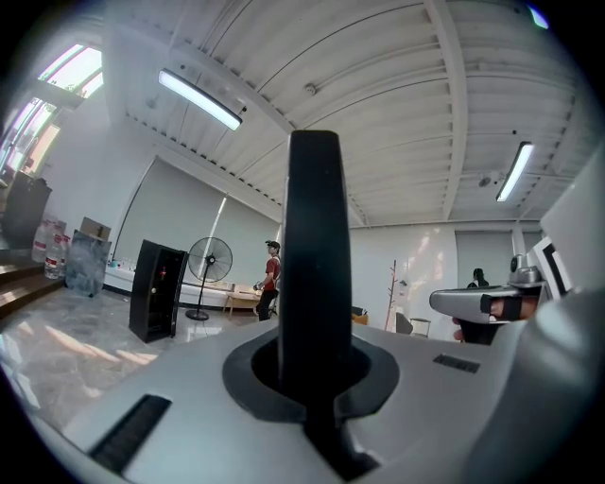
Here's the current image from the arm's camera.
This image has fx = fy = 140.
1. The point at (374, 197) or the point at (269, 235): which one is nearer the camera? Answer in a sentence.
Pretty sure it's the point at (374, 197).
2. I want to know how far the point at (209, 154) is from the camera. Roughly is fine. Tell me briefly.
About 226 cm.
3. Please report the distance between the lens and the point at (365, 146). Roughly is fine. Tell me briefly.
164 cm from the camera.
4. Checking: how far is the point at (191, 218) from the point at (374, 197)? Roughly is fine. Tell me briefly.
About 380 cm.
